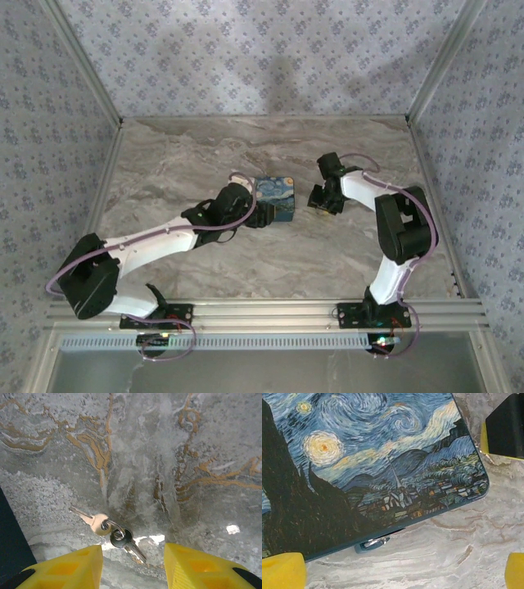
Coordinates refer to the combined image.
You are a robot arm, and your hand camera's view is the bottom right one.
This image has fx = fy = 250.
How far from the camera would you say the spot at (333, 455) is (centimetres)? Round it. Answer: 15
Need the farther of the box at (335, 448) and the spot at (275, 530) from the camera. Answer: box at (335, 448)
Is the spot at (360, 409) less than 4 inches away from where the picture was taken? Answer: no
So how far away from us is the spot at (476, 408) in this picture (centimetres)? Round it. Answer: 31
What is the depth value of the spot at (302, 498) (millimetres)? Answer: 140
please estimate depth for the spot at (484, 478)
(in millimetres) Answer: 186
